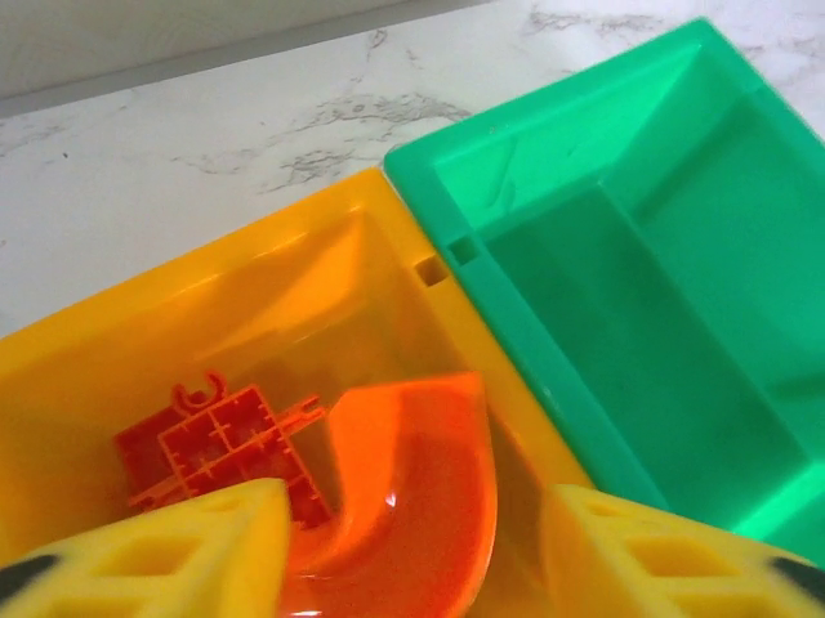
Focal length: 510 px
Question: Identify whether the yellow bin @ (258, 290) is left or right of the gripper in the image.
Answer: left

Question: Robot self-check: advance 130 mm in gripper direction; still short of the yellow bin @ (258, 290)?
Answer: no

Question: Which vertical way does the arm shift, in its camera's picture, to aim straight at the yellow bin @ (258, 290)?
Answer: up

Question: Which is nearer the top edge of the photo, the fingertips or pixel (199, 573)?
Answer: the fingertips

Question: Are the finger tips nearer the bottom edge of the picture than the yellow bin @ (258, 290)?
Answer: yes

